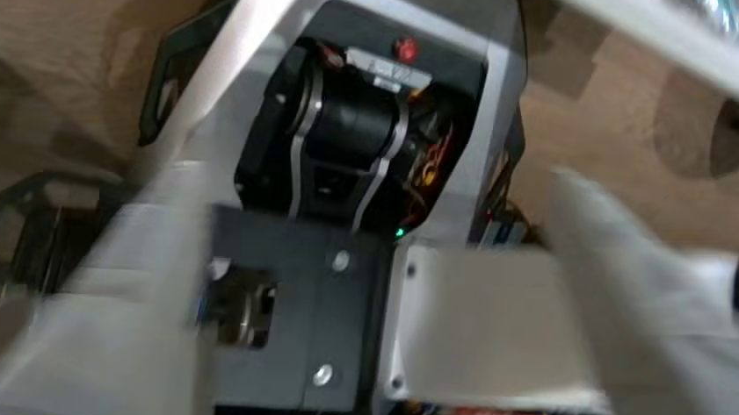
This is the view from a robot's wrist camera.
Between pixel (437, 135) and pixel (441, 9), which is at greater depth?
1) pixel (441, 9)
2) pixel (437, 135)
2) pixel (437, 135)
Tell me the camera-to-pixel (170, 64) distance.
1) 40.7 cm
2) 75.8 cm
2) 75.8 cm
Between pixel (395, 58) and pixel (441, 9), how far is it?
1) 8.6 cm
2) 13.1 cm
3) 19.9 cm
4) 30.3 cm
1) 8.6 cm
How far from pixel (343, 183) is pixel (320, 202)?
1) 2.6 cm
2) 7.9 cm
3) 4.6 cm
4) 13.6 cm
3) 4.6 cm
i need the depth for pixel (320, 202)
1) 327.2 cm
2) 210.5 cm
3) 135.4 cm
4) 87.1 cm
4) 87.1 cm
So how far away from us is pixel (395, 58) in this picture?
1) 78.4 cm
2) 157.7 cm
1) 78.4 cm
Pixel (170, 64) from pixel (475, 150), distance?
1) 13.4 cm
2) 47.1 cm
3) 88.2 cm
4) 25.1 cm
2) 47.1 cm
